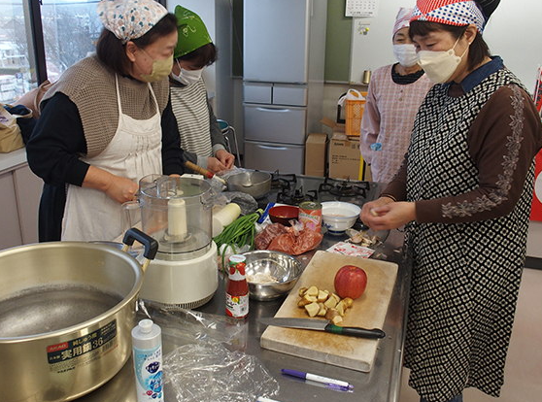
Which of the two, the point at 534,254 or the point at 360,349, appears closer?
the point at 360,349

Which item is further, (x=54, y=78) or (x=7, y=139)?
(x=54, y=78)

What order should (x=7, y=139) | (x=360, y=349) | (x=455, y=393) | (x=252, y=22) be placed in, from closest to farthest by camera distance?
(x=360, y=349)
(x=455, y=393)
(x=7, y=139)
(x=252, y=22)

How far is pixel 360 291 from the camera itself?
1.19 m

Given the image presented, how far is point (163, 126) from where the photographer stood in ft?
6.46

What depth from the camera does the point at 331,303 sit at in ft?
3.70

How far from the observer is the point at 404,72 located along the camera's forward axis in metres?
2.64

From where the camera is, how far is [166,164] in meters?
1.99

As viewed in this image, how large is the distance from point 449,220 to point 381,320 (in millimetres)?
396

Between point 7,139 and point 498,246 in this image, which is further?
point 7,139

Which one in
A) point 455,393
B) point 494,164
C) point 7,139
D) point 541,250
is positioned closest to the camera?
point 494,164

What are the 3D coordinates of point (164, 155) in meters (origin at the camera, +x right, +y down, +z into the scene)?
(-0.46, -0.19, 1.99)

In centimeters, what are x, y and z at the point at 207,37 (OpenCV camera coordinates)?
(-30, -77, 218)

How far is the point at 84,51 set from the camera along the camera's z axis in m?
3.98

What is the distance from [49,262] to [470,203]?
1072mm

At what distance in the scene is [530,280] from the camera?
137 inches

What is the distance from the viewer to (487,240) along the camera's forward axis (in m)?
1.40

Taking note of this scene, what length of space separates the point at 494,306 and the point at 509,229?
0.87ft

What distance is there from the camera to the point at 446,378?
152cm

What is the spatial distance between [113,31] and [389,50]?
3.63 m

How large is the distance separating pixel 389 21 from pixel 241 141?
212cm

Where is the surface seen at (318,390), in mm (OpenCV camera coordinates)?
(92, 371, 919)

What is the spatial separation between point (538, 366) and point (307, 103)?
300 cm
